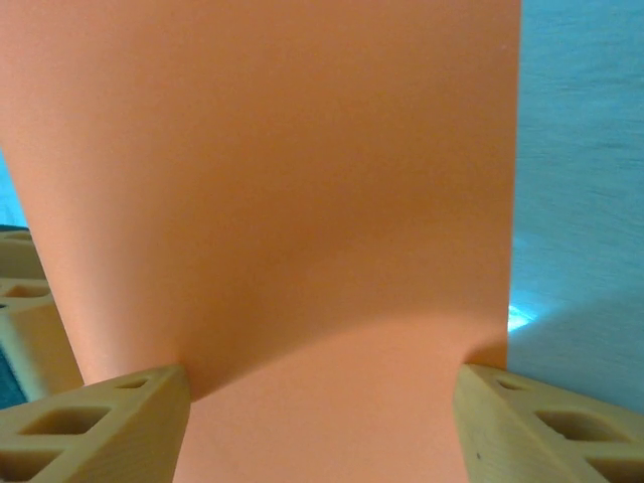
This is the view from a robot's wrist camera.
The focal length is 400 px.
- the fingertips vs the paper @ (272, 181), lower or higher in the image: lower
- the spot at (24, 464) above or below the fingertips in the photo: below
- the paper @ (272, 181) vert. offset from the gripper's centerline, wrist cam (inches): up: 1.7
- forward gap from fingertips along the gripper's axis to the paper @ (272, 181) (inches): 0.6
